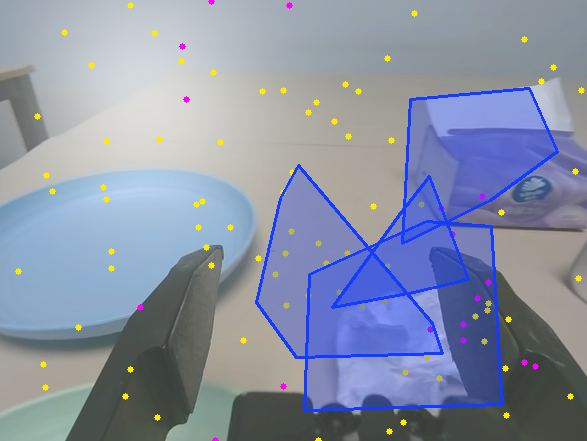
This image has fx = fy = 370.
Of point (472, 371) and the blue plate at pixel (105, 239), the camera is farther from the blue plate at pixel (105, 239).
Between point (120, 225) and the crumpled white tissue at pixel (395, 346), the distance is 21.8 cm.
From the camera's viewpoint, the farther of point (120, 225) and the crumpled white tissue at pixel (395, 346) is point (120, 225).
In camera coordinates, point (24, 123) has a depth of 101.8 cm.
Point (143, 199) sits 31.2 cm from the camera.
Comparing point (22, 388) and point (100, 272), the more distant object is point (100, 272).
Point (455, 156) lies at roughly 28.7 cm from the camera.
